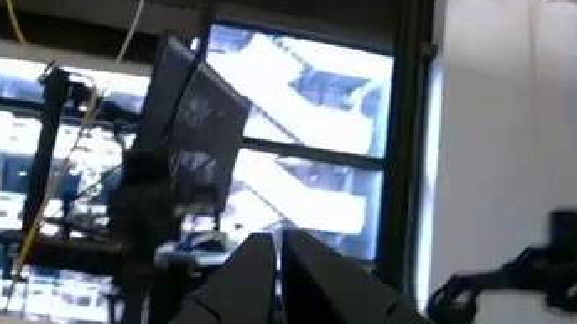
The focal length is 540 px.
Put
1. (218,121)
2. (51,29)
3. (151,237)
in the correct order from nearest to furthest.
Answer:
(151,237) < (218,121) < (51,29)

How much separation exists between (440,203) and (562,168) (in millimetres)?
825

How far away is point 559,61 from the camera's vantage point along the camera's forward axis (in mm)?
3656

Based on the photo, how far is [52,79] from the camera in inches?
53.38

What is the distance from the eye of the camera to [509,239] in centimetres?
342.3

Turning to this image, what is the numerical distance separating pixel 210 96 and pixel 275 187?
2.023m

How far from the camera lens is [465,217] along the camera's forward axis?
3387 mm

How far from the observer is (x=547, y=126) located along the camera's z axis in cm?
358.6

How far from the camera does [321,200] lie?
3469 millimetres

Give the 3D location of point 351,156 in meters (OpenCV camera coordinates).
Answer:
(0.381, -0.032, 3.529)

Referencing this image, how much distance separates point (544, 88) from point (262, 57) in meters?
1.760

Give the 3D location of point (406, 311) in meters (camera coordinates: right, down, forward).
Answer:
(0.014, 0.019, 0.070)

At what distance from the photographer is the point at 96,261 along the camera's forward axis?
1.146 metres

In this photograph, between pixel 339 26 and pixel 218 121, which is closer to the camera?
pixel 218 121

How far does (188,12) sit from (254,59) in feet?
1.648

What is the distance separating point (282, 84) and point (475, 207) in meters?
1.373

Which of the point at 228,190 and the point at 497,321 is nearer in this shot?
the point at 228,190

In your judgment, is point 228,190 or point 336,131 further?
point 336,131

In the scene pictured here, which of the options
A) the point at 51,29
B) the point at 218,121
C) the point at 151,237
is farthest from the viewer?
the point at 51,29

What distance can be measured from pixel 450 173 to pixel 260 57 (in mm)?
1350

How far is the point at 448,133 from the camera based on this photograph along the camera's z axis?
3.443 meters

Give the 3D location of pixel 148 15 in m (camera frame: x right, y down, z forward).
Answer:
(-0.865, -0.898, 3.255)

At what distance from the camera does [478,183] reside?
3.435m
